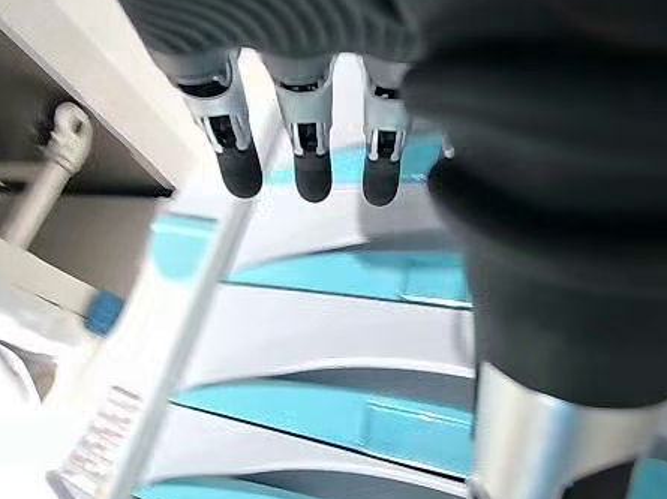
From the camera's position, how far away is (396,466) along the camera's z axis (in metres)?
0.250

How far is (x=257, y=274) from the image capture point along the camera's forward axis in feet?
1.313

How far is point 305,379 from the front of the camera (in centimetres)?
31.2

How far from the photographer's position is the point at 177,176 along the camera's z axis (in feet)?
4.390

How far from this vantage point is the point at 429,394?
0.882 feet

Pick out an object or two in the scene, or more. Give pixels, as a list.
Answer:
- blue drawer fronts [361,426]

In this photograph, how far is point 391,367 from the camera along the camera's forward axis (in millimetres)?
290

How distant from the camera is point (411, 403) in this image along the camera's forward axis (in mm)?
269

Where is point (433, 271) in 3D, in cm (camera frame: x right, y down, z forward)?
(7.0, 1.6, 32.1)

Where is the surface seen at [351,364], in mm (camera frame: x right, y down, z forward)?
(12, 78, 304)

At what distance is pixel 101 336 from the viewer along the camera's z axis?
1188mm
